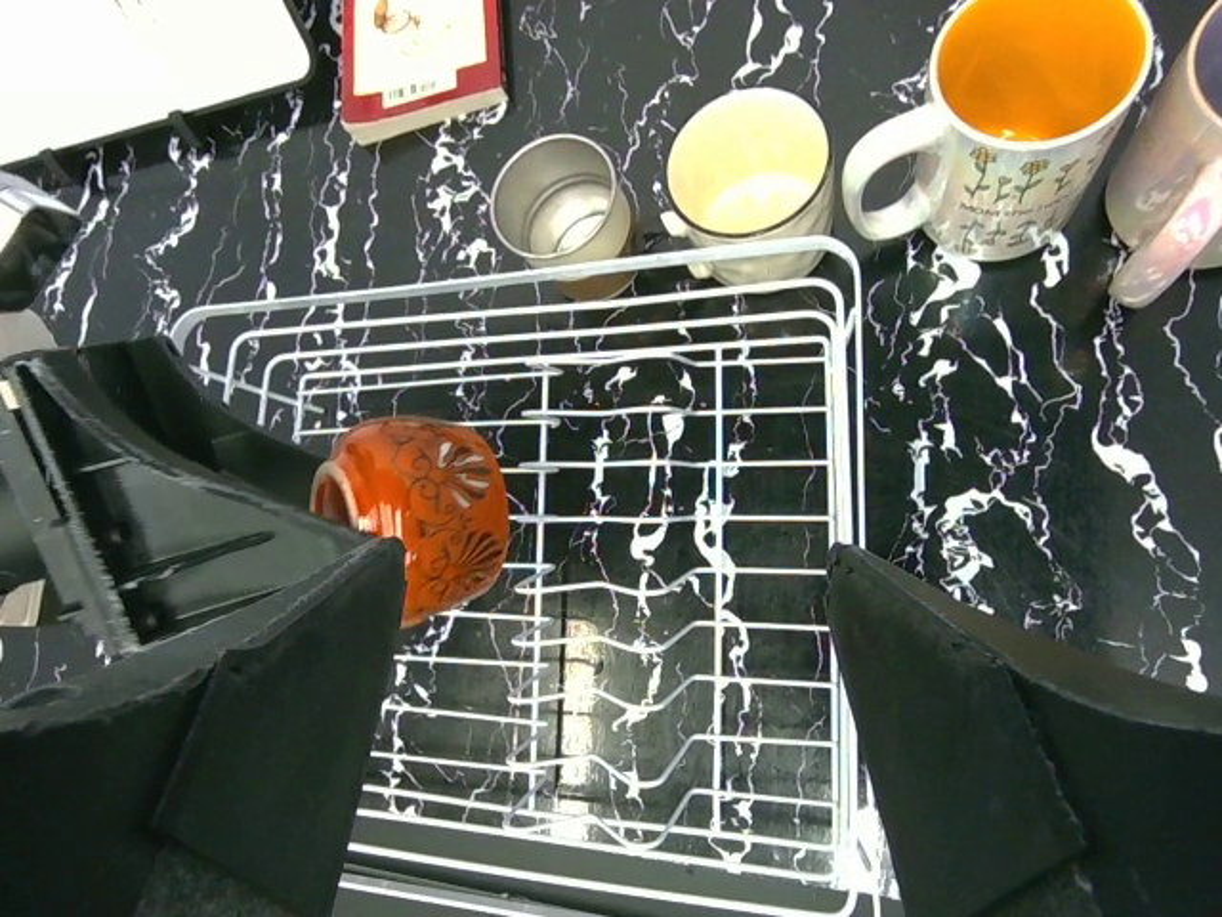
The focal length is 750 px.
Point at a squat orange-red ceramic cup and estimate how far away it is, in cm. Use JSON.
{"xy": [417, 482], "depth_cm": 27.4}
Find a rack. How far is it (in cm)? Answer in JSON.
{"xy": [638, 702], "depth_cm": 44.3}
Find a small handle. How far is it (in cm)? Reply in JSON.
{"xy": [919, 128], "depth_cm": 34.1}
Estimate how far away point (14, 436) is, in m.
0.224
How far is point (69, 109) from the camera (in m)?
0.633
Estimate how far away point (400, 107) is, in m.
0.557
